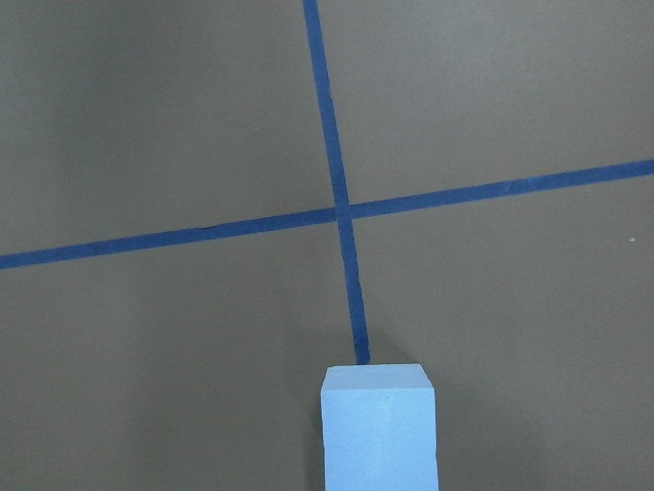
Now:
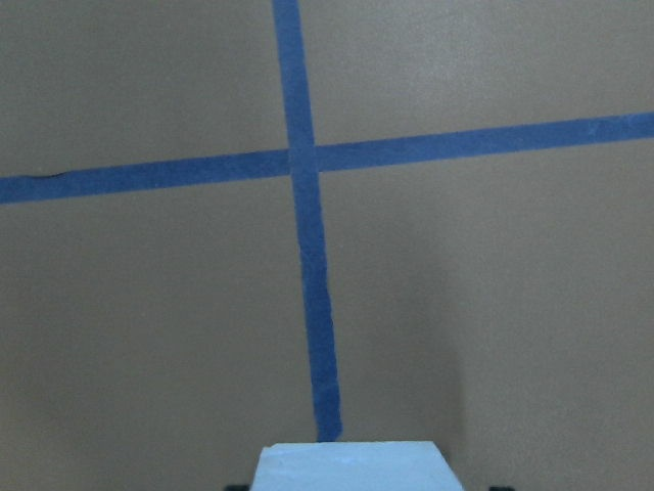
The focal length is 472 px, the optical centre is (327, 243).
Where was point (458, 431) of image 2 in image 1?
[438, 356]
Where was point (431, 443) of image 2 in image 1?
[418, 364]
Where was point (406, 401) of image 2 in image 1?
[404, 337]
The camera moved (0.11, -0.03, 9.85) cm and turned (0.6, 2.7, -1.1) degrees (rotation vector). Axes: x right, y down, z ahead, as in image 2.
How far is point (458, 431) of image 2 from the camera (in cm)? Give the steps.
Same point in image 1: (438, 356)
Lens distortion: small
Without the rotation = (438, 356) rotated by (-0.6, -2.7, 1.1) degrees = (413, 362)
Shift in y = 362 - 431 = -69 px
Pixels from centre = 362 - 243 = 119 px
Depth = (focal length * move down - pixels from centre * move ahead) / shift = (472 * (-0.03) - 119 * 9.85) / (-69) = (-14.16 - 1172.15) / (-69) = -1186.31 / (-69) = 17.2 cm
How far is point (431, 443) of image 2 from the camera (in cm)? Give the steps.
Same point in image 1: (418, 364)
Lens distortion: small
Without the rotation = (418, 364) rotated by (-0.6, -2.7, 1.1) degrees = (393, 370)
Shift in y = 370 - 443 = -73 px
Pixels from centre = 370 - 243 = 127 px
Depth = (focal length * move down - pixels from centre * move ahead) / shift = (472 * (-0.03) - 127 * 9.85) / (-73) = (-14.16 - 1250.95) / (-73) = -1265.11 / (-73) = 17.3 cm
